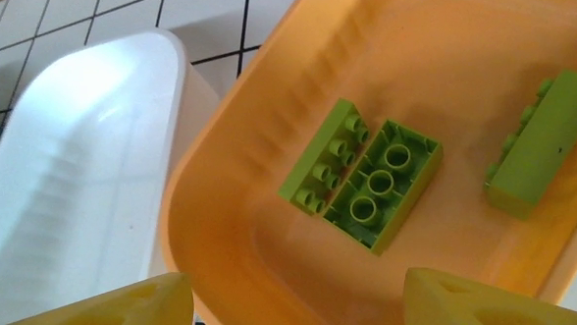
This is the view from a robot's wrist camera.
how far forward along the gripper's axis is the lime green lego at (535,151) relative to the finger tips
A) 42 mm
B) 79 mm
B

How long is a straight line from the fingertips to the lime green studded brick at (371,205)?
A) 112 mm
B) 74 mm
A

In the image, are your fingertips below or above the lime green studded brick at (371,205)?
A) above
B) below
B

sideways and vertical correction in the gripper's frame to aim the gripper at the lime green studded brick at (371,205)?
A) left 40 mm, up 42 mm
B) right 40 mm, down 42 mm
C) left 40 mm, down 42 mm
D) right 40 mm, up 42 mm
B

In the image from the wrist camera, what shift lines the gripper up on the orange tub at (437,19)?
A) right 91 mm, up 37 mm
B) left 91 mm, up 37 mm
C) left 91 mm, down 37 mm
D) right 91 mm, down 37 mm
A

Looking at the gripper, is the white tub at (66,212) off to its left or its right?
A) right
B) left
B

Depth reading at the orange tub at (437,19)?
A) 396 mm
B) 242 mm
B

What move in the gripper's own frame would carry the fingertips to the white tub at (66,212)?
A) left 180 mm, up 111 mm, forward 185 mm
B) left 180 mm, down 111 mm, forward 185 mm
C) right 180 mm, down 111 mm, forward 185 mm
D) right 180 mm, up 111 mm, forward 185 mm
B

